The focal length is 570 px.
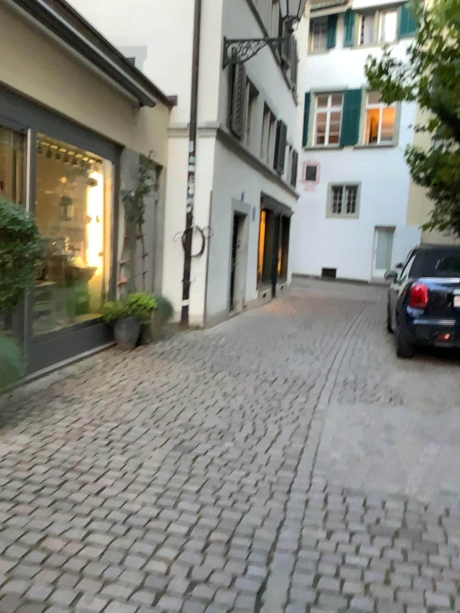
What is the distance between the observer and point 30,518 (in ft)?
8.37

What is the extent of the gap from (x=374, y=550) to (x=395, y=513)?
0.39 m

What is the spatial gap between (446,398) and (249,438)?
2.02m

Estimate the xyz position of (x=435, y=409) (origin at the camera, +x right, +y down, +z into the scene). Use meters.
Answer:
(1.63, 0.82, 4.52)

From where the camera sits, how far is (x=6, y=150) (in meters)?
4.42

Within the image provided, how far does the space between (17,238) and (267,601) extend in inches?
97.7

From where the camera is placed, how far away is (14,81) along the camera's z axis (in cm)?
427

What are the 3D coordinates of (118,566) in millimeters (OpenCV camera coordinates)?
(-430, 1003, 2230)

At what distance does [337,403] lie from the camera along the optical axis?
4.63m

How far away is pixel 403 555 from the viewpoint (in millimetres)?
2415

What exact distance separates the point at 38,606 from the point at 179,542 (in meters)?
0.64

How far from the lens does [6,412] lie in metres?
3.89

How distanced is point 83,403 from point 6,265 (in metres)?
1.24

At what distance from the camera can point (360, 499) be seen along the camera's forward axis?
9.62ft

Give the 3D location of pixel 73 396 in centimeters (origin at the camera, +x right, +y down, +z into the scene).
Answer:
(-121, 69, 441)

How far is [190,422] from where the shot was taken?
3968 mm

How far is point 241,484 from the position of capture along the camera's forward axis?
121 inches

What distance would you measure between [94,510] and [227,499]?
2.13 feet
